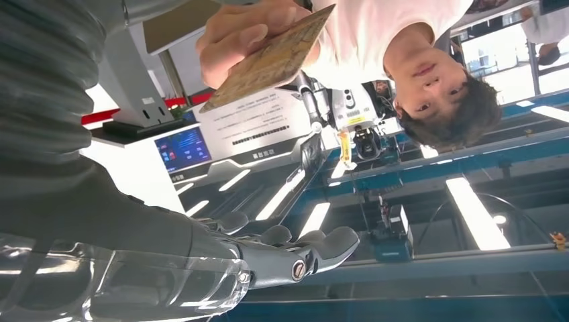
Operator: How far is the point at x=400, y=247 from me, looking through this camera in m?
Robot: 1.96
Operator: What's the distance from my viewpoint to the point at x=336, y=102 in m?
Robot: 1.87
Operator: How far is the point at x=323, y=120 from me, looking through this camera in m?
Robot: 2.02
Operator: How long would a straight line from the point at x=323, y=120 to the point at x=336, y=102 be in m?
Robot: 0.18
Operator: What depth does the camera see the point at x=354, y=104 at in m?
Robot: 1.84
